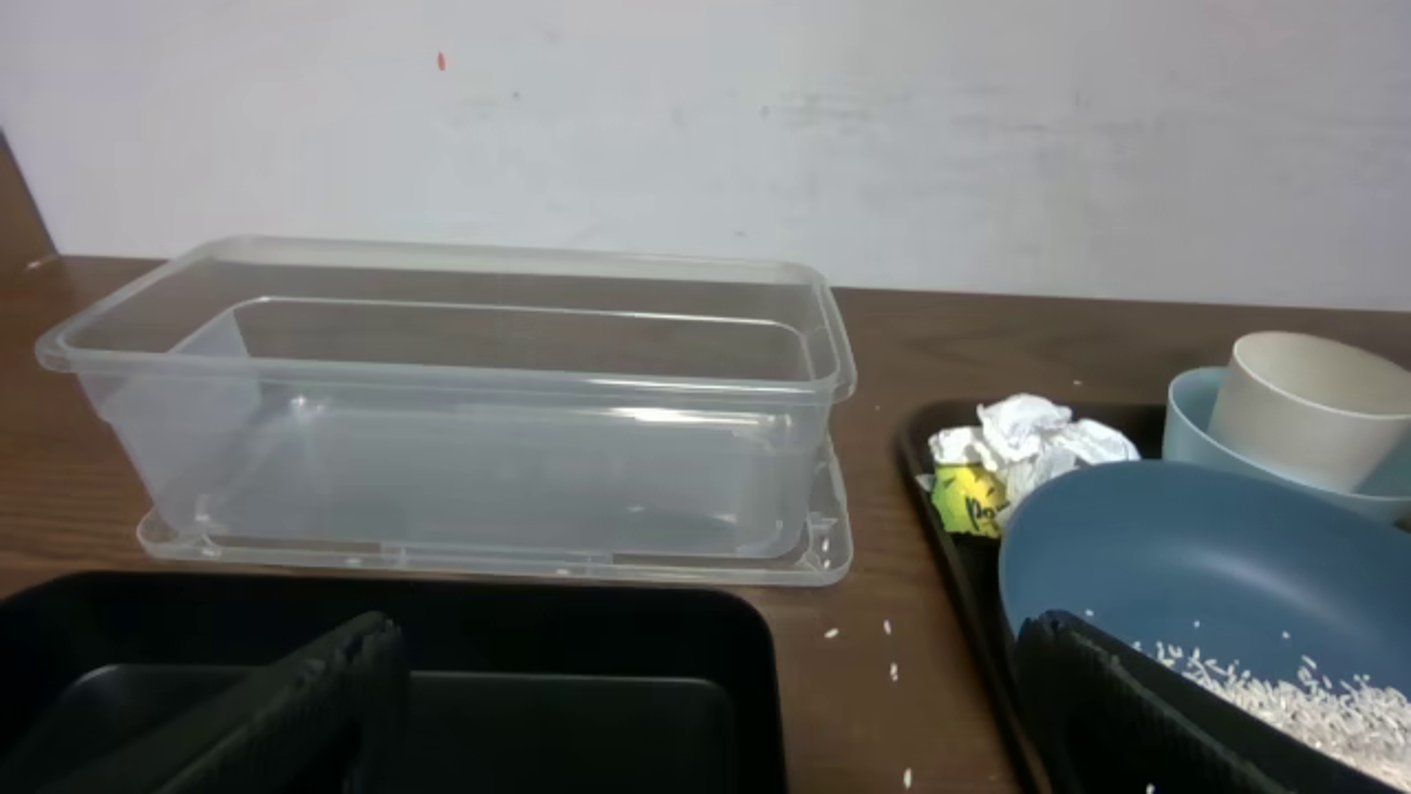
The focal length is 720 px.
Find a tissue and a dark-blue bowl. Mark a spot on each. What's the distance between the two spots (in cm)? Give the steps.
Tissue: at (1030, 444), depth: about 36.8 cm
Dark-blue bowl: at (1193, 554), depth: about 32.2 cm
Gap across the image: about 7.2 cm
Depth gap = 36.8 - 32.2 = 4.6 cm
Straight-line distance = sqrt(gap across the image^2 + depth gap^2) = sqrt(7.2^2 + 4.6^2) = 8.5 cm
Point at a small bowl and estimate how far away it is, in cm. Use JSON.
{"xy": [1379, 499], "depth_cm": 31.3}
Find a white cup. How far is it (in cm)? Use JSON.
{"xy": [1310, 415], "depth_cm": 31.0}
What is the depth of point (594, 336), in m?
0.403
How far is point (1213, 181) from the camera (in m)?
0.578
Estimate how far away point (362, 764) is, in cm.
8.3
